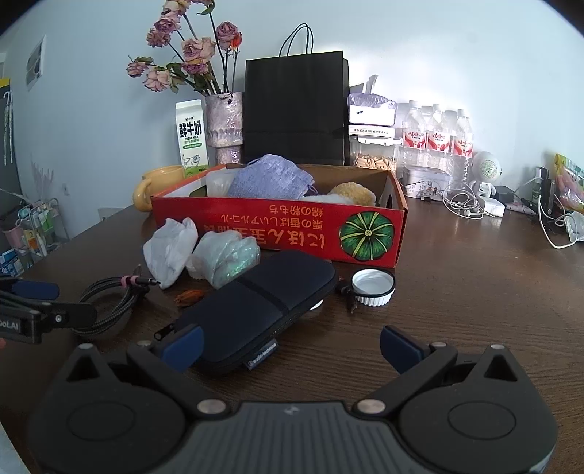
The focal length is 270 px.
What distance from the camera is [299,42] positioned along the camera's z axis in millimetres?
546

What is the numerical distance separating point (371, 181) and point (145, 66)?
704 millimetres

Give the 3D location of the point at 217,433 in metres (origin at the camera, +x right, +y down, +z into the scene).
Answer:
(-0.015, 0.035, 0.046)

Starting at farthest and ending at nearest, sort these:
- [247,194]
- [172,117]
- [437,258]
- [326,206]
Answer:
[172,117] → [247,194] → [437,258] → [326,206]

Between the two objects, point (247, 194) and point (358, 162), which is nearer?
point (247, 194)

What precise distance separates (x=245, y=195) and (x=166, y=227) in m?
0.115

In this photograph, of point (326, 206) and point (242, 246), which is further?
point (326, 206)

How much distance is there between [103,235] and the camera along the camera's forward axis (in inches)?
16.37

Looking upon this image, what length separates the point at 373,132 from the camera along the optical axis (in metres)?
0.496

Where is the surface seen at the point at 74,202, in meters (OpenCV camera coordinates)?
(-1.307, -0.365, 1.205)

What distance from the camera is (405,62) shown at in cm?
50.1

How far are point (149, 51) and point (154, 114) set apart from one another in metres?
0.267

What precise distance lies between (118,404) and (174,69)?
81.0cm

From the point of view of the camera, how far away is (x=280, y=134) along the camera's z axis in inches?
23.88

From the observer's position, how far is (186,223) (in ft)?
1.036

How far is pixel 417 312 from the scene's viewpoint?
23.2 cm

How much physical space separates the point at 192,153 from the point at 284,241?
48.9 centimetres

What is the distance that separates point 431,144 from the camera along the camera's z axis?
0.549 m

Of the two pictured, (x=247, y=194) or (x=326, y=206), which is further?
(x=247, y=194)

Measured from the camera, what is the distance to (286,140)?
0.608 meters

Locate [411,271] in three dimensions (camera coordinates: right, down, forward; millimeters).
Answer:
(137, 10, 290)

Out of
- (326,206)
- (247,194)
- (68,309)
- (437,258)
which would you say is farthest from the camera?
(247,194)

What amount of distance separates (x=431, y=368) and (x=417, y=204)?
1.672 ft
